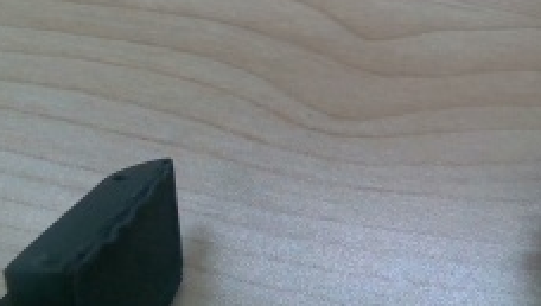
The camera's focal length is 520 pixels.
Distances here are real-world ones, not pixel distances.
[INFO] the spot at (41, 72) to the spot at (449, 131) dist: 10 cm
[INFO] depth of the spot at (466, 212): 10 cm
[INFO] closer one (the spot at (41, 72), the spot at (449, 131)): The spot at (449, 131)
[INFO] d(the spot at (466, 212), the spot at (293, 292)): 4 cm
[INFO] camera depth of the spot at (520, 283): 10 cm
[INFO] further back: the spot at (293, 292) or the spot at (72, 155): The spot at (72, 155)
